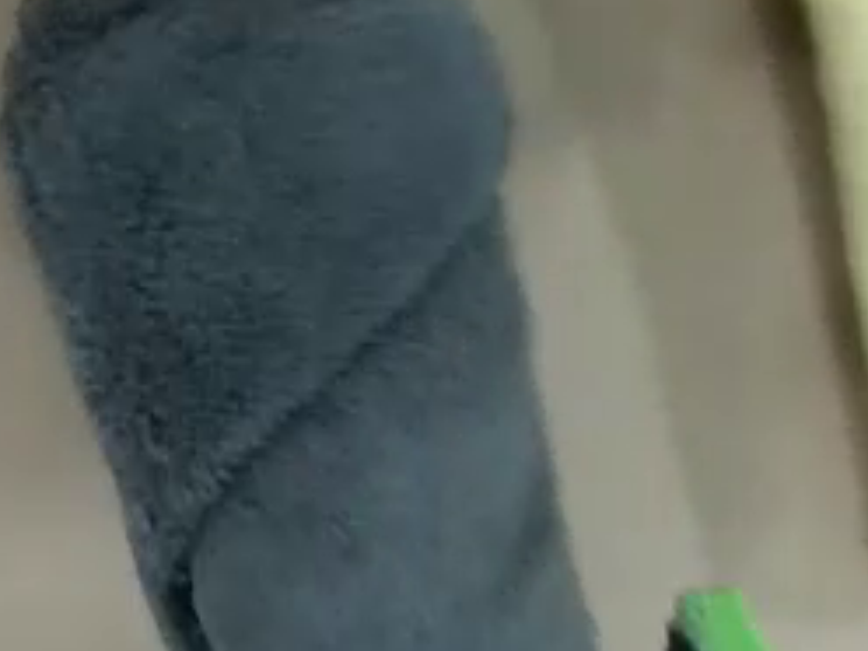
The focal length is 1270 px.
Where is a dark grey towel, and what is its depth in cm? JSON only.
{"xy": [295, 435], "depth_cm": 17.6}
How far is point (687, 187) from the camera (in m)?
0.257
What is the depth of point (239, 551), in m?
0.184
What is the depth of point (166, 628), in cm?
19.4
